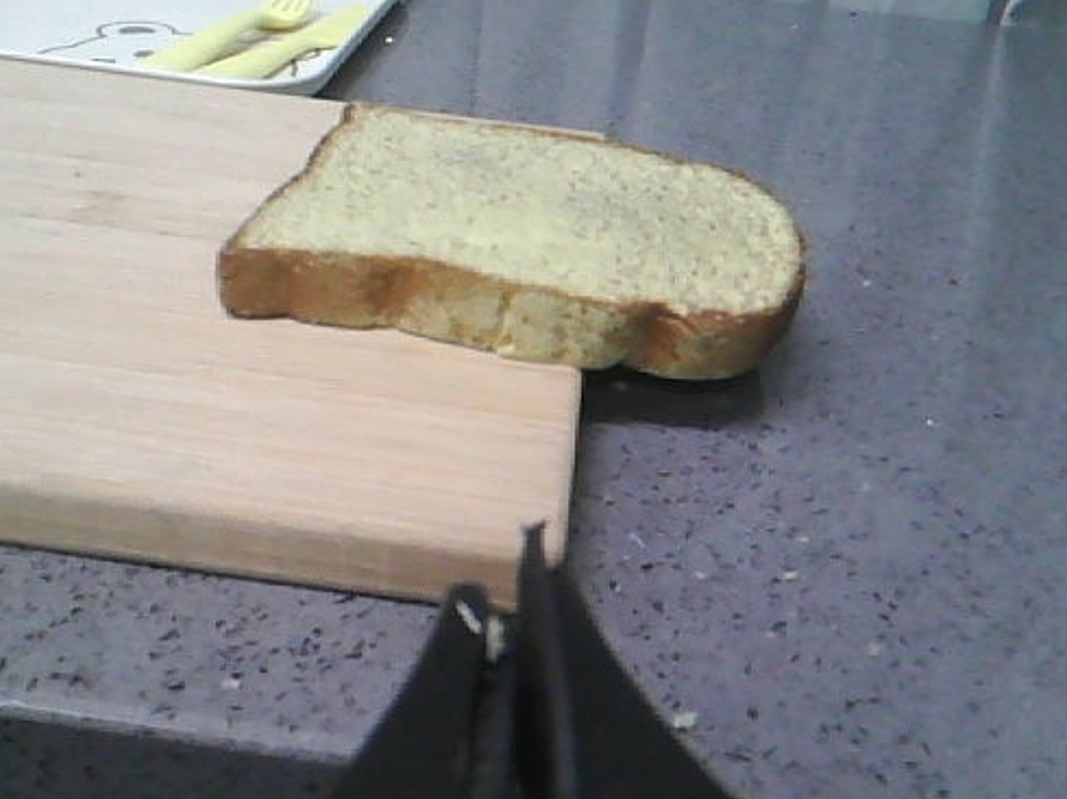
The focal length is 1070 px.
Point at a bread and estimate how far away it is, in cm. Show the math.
Position in the image: (525, 242)
Opposite edges: (264, 203), (803, 285)
Size in the image = sqrt((803 - 264)**2 + (285 - 203)**2) = 545 px
Actual size ~ 14.2 cm
Distance = focal length * actual size / size in the image = 1070 * 14.2 / 545 = 27.9 cm
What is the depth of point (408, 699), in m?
0.088
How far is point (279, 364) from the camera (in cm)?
24.9
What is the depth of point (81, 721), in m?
0.180
